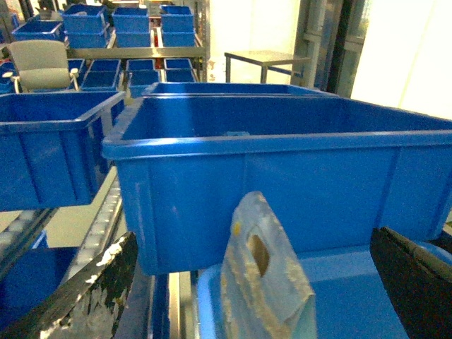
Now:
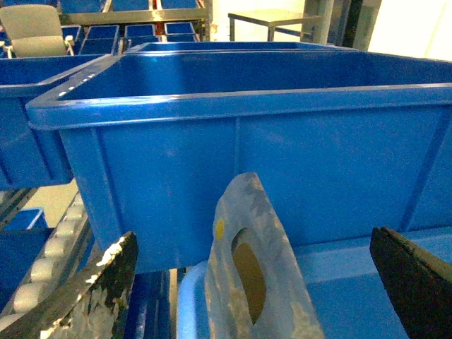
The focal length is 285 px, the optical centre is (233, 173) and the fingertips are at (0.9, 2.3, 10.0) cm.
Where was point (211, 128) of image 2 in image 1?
[226, 161]
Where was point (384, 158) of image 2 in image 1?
[355, 184]
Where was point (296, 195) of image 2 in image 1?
[289, 212]
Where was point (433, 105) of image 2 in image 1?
[389, 147]
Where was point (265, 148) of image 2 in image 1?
[265, 176]
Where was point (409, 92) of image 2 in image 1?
[372, 137]
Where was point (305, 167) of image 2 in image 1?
[295, 190]
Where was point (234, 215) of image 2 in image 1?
[247, 218]
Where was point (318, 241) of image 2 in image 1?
[306, 250]
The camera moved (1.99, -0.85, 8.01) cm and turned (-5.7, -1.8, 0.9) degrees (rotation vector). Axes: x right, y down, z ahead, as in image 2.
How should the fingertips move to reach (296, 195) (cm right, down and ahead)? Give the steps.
Same point in image 1: (289, 212)
Lens distortion: small
Corrected for the turn = (289, 212) rotated by (5.7, 1.8, -0.9) degrees = (298, 183)
Disparity in y = 183 - 195 = -12 px
Pixels from centre = 183 - 173 = 10 px
Depth = (focal length * move down - pixels from centre * move ahead) / disparity = (285 * (-0.85) - 10 * 8.01) / (-12) = (-242.25 - 80.1) / (-12) = -322.35 / (-12) = 26.9 cm
Right of the camera = (x - centre x) * depth / focal length = (296 - 233) * 26.9 / 285 = 5.9 cm
Down from the camera = (y - centre y) * depth / focal length = (195 - 173) * 26.9 / 285 = 2.1 cm
Offset = (right, down, depth) - fingertips = (5.9, 2.1, 26.9) - (0.9, 2.3, 10.0) = (5.0, -0.2, 16.9) cm
Between the fingers? no
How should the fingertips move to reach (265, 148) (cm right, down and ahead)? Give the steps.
Same point in image 1: (265, 176)
Lens distortion: small
Corrected for the turn = (265, 176) rotated by (5.7, 1.8, -0.9) degrees = (274, 147)
Disparity in x = 274 - 265 = 9 px, too small to triangulate
Estimated depth ~ 23.0 cm
Right of the camera = (x - centre x) * depth / focal length = (265 - 233) * 23.0 / 285 = 2.6 cm
Down from the camera = (y - centre y) * depth / focal length = (148 - 173) * 23.0 / 285 = -2.0 cm
Offset = (right, down, depth) - fingertips = (2.6, -2.0, 23.0) - (0.9, 2.3, 10.0) = (1.7, -4.3, 13.0) cm
Between the fingers? no
